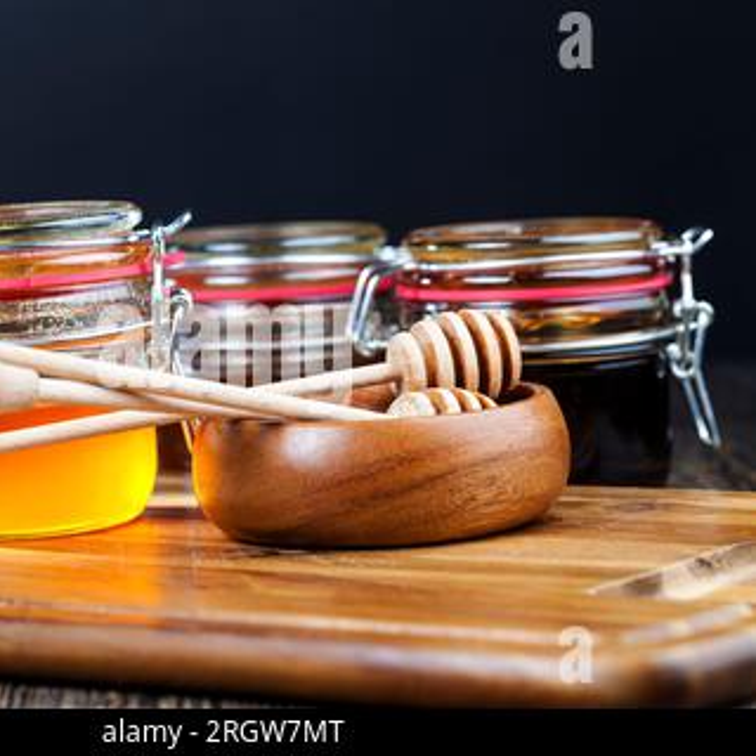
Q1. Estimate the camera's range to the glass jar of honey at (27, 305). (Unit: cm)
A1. approximately 66.3 centimetres

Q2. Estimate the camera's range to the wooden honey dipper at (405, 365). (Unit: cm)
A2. approximately 65.4 centimetres

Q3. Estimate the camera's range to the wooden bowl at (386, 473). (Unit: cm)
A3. approximately 61.3 centimetres

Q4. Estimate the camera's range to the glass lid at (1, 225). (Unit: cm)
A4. approximately 65.6 centimetres

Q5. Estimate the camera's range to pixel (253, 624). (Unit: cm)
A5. approximately 56.0 centimetres

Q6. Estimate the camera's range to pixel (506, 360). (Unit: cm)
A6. approximately 65.9 centimetres

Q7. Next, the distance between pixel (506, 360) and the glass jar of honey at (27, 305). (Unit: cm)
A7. approximately 12.4 centimetres

